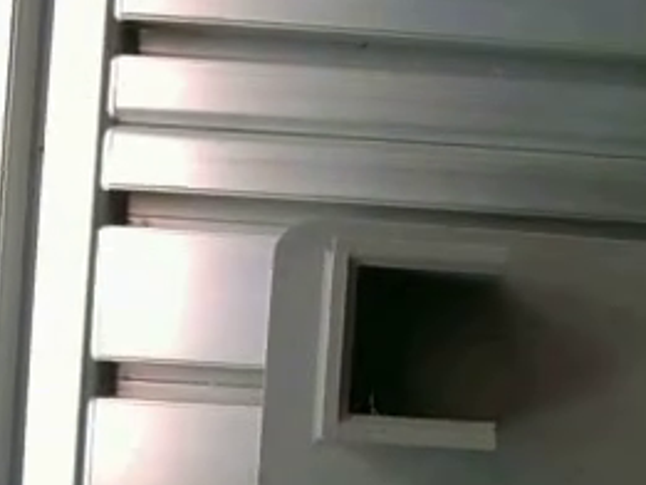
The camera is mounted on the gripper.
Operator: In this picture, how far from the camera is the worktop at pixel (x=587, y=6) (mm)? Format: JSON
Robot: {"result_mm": 235}
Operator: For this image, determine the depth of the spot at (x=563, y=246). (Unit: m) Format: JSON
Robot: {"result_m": 0.222}
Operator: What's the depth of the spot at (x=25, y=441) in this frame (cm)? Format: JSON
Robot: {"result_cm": 22.7}
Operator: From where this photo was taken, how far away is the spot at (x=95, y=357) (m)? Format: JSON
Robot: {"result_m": 0.229}
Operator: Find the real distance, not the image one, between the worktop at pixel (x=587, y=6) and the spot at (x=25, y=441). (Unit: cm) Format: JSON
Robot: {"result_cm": 16.6}
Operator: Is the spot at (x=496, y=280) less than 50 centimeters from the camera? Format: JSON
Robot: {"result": true}
